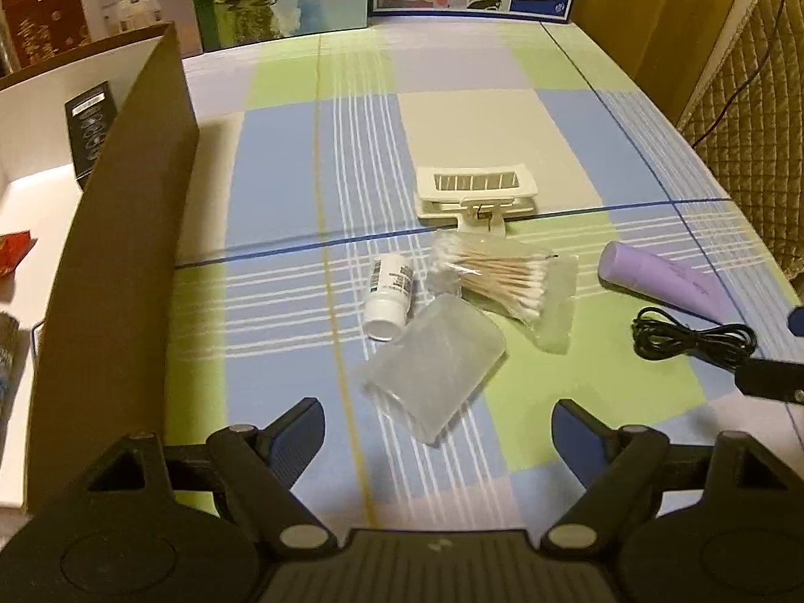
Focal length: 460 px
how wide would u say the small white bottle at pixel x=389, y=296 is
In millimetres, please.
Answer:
27 mm
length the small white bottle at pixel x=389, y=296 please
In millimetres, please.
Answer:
53 mm
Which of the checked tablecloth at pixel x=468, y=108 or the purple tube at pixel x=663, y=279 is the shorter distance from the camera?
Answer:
the purple tube
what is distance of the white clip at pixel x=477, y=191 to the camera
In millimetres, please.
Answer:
309 mm
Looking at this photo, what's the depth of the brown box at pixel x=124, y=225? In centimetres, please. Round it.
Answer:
20 cm
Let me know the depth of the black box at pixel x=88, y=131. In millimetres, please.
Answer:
237 mm
